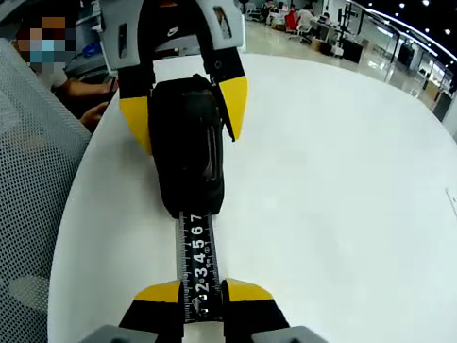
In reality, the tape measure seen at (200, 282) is 2.2cm wide.
